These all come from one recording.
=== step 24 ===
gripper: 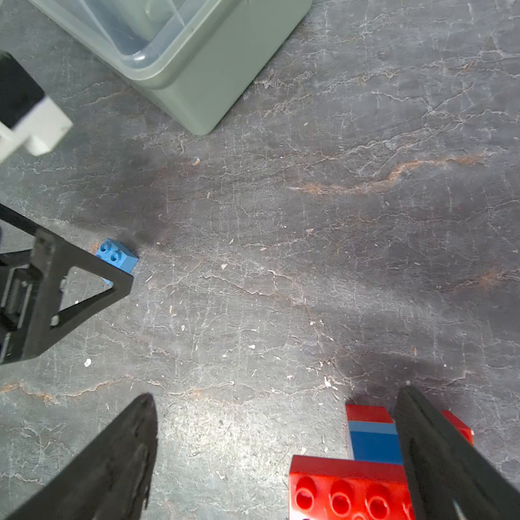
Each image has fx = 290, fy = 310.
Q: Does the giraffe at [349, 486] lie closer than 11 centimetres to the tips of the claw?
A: yes
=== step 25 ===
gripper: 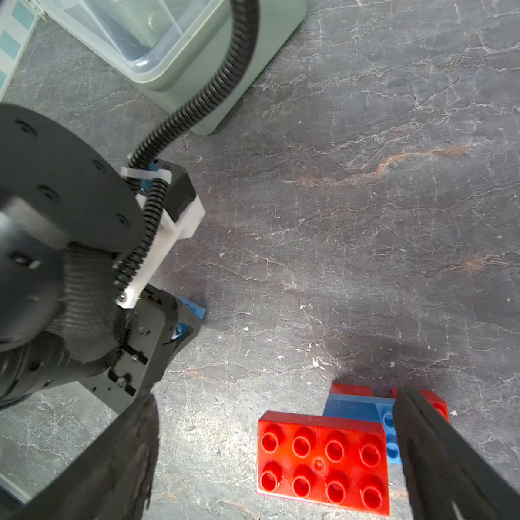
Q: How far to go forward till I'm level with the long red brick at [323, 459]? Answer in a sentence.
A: The fingertips would draw even with the long red brick at [323, 459] after a forward move of 2.4 centimetres.
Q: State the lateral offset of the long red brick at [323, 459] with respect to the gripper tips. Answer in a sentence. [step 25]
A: To line the gripper up with the long red brick at [323, 459], it needs to move 2.4 centimetres right.
